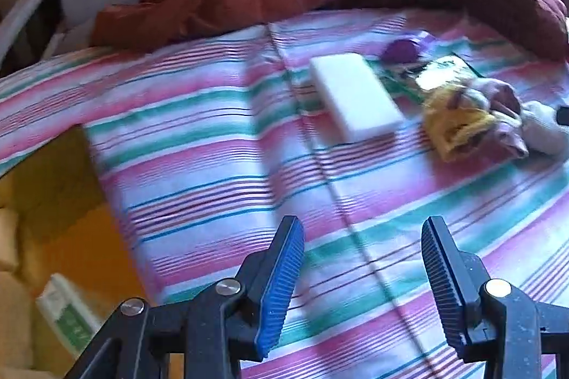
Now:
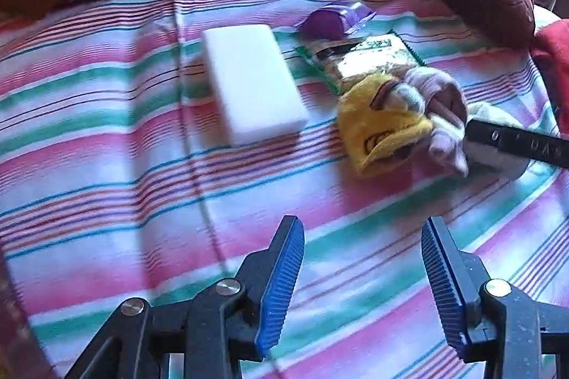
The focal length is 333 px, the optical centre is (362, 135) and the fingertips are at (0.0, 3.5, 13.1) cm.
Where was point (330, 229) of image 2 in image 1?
[426, 201]
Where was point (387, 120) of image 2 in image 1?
[461, 116]
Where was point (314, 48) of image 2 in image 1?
[396, 70]
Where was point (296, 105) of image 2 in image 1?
[393, 111]
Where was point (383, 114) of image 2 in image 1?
[458, 112]
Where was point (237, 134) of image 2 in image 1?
[353, 133]
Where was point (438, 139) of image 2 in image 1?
[502, 127]
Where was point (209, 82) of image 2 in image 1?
[321, 98]
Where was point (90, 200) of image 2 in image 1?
[230, 189]
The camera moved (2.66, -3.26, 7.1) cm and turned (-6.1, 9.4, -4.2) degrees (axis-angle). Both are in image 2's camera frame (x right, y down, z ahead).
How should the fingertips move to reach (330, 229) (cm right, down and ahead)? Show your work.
In image 1: (426, 201)
Lens distortion: small
Without the rotation = (426, 201) rotated by (6.1, -9.4, 4.2) degrees = (367, 166)
Disparity in y = 166 - 229 = -63 px
Pixels from centre = 166 - 135 = 31 px
Depth = (focal length × move down - pixels from centre × move ahead) / disparity = (333 × (-3.26) - 31 × 7.1) / (-63) = (-1085.58 - 220.1) / (-63) = -1305.68 / (-63) = 20.7 cm
Right of the camera = (x - centre x) × depth / focal length = (330 - 362) × 20.7 / 333 = -2.0 cm
Down from the camera = (y - centre y) × depth / focal length = (229 - 135) × 20.7 / 333 = 5.8 cm
Offset = (right, down, depth) - fingertips = (-2.0, 5.8, 20.7) - (0.0, 3.5, 13.1) = (-2.0, 2.3, 7.6) cm
Between the fingers? no
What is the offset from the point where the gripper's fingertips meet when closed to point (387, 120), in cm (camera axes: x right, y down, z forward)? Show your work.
In image 1: (461, 116)
Lens distortion: small
Without the rotation = (461, 116) rotated by (6.1, -9.4, 4.2) degrees = (407, 87)
Disparity in y = 87 - 120 = -33 px
Pixels from centre = 87 - 135 = -48 px
Depth = (focal length × move down - pixels from centre × move ahead) / disparity = (333 × (-3.26) - (-48) × 7.1) / (-33) = (-1085.58 - (-340.8)) / (-33) = -744.78 / (-33) = 22.6 cm
Right of the camera = (x - centre x) × depth / focal length = (387 - 362) × 22.6 / 333 = 1.7 cm
Down from the camera = (y - centre y) × depth / focal length = (120 - 135) × 22.6 / 333 = -1.0 cm
Offset = (right, down, depth) - fingertips = (1.7, -1.0, 22.6) - (0.0, 3.5, 13.1) = (1.7, -4.5, 9.5) cm
Between the fingers? no
